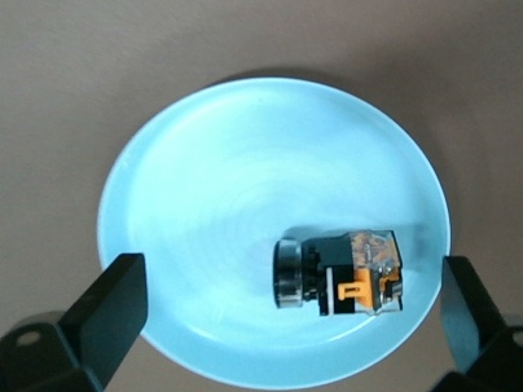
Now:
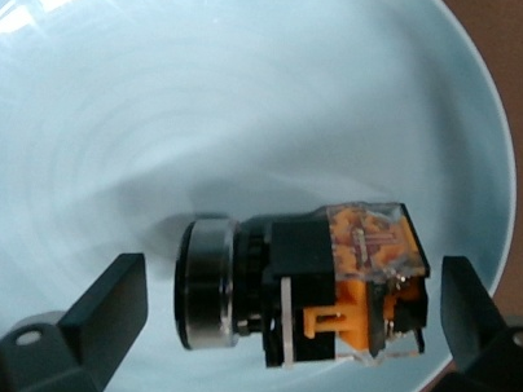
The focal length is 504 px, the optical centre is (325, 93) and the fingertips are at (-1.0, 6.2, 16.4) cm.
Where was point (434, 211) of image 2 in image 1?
[409, 234]
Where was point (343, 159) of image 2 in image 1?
[358, 206]
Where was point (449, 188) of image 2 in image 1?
[417, 223]
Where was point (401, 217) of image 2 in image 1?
[391, 238]
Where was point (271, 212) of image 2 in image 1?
[319, 236]
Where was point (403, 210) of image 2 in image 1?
[392, 234]
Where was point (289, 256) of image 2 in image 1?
[330, 257]
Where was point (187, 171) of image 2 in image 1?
[275, 213]
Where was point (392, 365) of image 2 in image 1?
[387, 317]
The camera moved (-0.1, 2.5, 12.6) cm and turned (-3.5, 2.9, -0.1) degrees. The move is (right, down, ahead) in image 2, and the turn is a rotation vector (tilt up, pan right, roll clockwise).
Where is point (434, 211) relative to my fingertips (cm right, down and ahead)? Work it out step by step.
In image 1: (409, 234)
Lens distortion: small
Corrected for the turn = (409, 234) rotated by (3.5, -2.9, 0.1) degrees = (382, 201)
Shift in x = 382 - 434 = -52 px
Pixels from centre = 382 - 325 = 57 px
Depth = (focal length * move right - pixels from centre * move ahead) / shift = (504 * (-0.1) - 57 * 12.6) / (-52) = (-50.4 - 718.2) / (-52) = -768.6 / (-52) = 14.8 cm
Right of the camera = (x - centre x) * depth / focal length = (434 - 325) * 14.8 / 504 = 3.2 cm
Down from the camera = (y - centre y) * depth / focal length = (211 - 93) * 14.8 / 504 = 3.5 cm
Offset = (right, down, depth) - fingertips = (3.2, 3.5, 14.8) - (-1.0, 6.2, 16.4) = (4.2, -2.7, -1.6) cm
Between the fingers? no
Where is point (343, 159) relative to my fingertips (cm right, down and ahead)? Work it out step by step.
In image 1: (358, 206)
Lens distortion: small, but there's too little parallax to triangulate reliably
Depth ~ 14.7 cm
Right of the camera = (x - centre x) * depth / focal length = (343 - 325) * 14.7 / 504 = 0.5 cm
Down from the camera = (y - centre y) * depth / focal length = (159 - 93) * 14.7 / 504 = 1.9 cm
Offset = (right, down, depth) - fingertips = (0.5, 1.9, 14.7) - (-1.0, 6.2, 16.4) = (1.5, -4.3, -1.7) cm
Between the fingers? no
